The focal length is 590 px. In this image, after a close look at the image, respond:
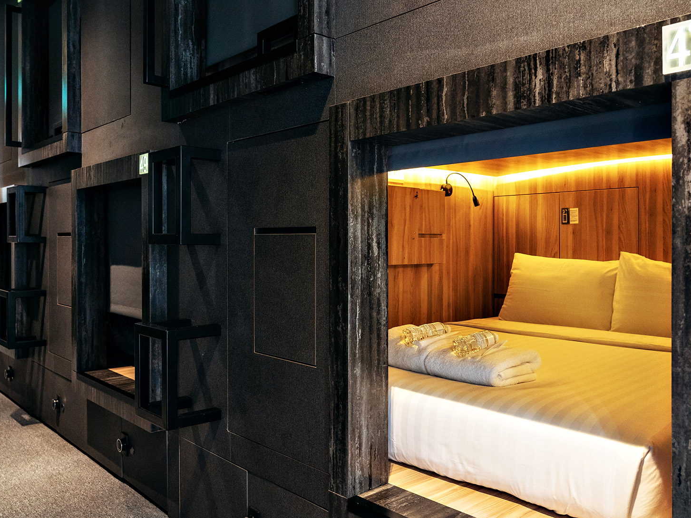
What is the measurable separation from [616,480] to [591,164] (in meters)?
2.62

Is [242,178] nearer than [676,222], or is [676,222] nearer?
[676,222]

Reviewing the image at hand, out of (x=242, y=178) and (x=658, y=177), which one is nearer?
(x=242, y=178)

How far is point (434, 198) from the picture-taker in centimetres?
389

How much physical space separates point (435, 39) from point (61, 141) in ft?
9.09

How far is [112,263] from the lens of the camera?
3357 millimetres

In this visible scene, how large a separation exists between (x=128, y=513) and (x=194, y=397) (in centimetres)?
70

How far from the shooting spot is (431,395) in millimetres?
2033

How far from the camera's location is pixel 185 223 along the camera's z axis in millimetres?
2320

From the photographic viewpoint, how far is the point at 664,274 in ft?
10.3

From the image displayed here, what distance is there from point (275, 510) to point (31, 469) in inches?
74.7

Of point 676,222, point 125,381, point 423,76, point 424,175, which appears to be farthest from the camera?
point 424,175

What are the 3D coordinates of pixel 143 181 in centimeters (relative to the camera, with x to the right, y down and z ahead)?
(-92, -35, 270)

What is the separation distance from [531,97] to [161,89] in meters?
1.88

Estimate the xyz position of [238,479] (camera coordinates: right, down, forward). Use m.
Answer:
(-0.41, 0.85, 2.27)

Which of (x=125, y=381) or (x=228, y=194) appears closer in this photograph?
(x=228, y=194)

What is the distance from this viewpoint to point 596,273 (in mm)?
3469

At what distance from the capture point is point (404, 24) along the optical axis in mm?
1628

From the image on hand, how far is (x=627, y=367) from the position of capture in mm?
2429

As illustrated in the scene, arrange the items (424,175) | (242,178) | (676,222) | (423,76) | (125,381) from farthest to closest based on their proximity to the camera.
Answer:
(424,175) > (125,381) > (242,178) > (423,76) > (676,222)

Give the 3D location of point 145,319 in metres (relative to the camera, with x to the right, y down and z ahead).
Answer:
(-0.88, 0.27, 2.60)

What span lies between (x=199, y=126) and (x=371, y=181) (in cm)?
105

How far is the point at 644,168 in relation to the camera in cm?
345
